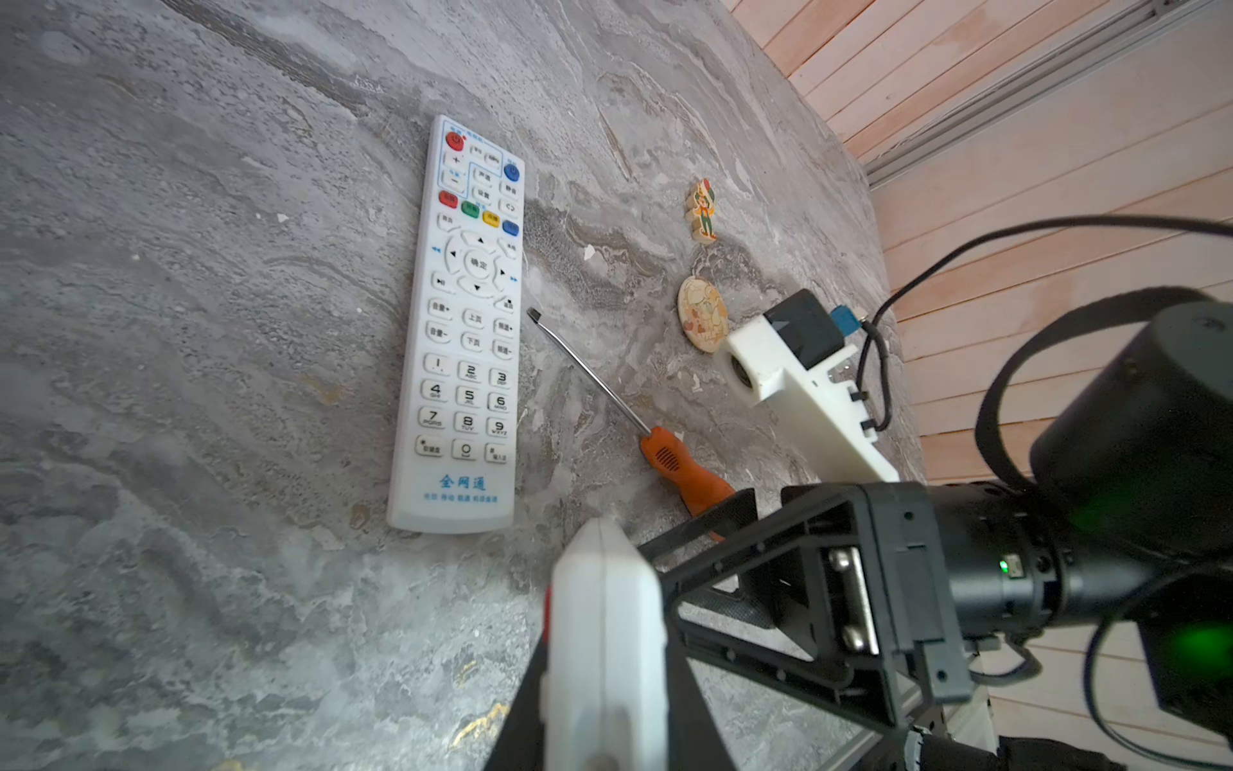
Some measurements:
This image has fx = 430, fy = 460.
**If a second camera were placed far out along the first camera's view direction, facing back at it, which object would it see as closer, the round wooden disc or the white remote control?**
The round wooden disc.

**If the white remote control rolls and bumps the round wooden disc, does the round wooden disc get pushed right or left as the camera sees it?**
Right.

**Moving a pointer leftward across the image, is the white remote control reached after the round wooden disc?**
Yes.

